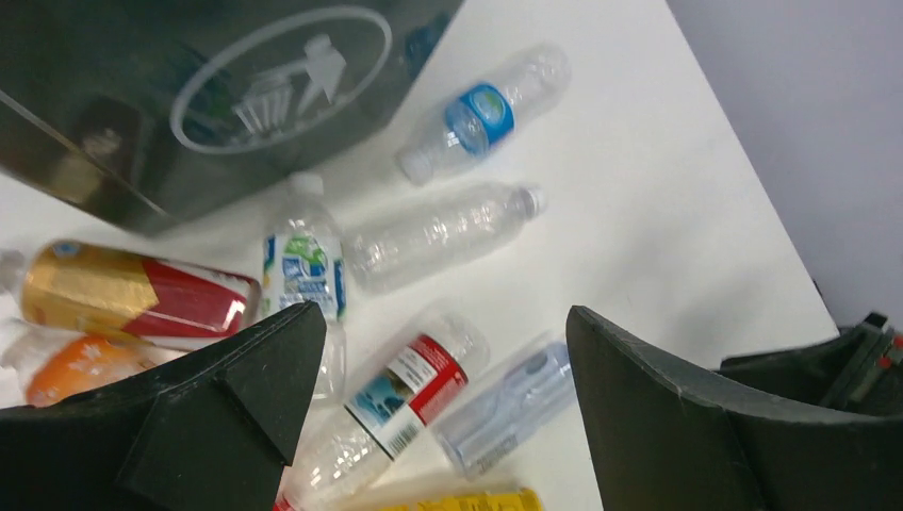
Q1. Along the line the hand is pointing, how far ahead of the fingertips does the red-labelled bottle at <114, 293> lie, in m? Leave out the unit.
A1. 0.098

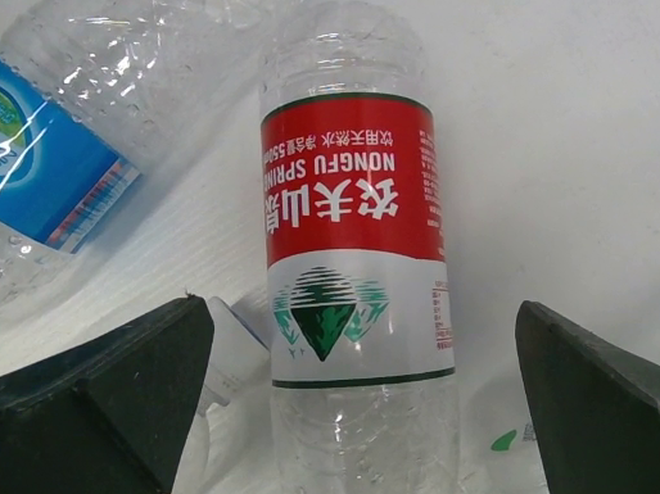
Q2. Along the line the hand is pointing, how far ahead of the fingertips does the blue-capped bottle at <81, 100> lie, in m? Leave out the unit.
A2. 0.068

